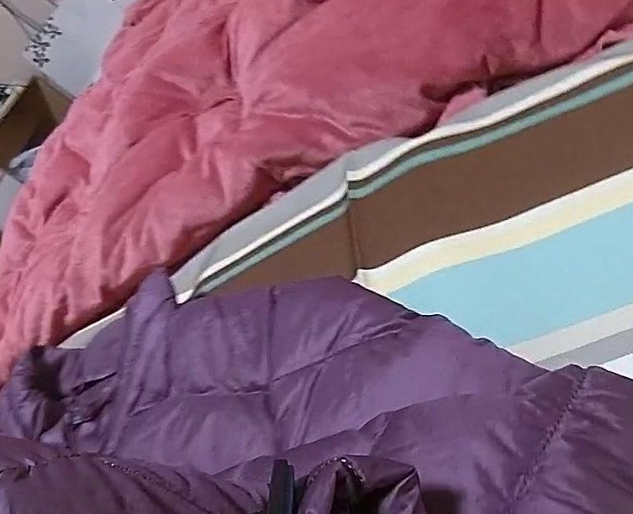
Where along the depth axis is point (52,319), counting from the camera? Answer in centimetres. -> 56.4 cm
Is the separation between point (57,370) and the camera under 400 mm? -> yes
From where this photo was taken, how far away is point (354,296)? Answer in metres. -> 0.208 m
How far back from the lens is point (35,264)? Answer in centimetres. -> 69.7 cm
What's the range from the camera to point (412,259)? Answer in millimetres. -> 225 mm
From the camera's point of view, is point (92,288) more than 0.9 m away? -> no
